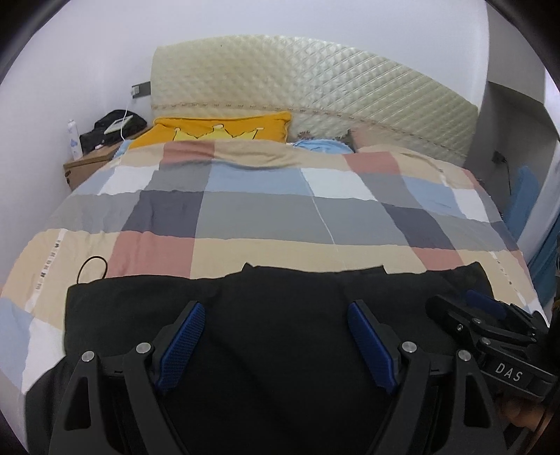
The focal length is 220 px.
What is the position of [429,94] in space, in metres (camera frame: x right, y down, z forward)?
(0.742, -0.730, 0.652)

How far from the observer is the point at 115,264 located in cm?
30.9

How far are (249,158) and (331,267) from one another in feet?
1.39

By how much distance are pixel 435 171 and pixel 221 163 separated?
0.79m

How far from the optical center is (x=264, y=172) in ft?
1.92

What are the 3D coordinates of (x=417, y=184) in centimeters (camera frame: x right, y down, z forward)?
(48.3, -20.5, 61.0)

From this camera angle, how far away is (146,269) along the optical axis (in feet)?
1.04

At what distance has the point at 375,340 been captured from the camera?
3.19 inches

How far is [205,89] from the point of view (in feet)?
2.45

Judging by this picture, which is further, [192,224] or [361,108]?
[361,108]

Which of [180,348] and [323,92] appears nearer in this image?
[180,348]

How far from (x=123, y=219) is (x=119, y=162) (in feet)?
1.24

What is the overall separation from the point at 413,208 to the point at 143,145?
36.77 inches

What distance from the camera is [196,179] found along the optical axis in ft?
1.74

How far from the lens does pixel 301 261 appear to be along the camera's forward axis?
0.36 metres

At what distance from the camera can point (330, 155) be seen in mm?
701

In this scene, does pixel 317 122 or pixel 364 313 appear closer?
pixel 364 313
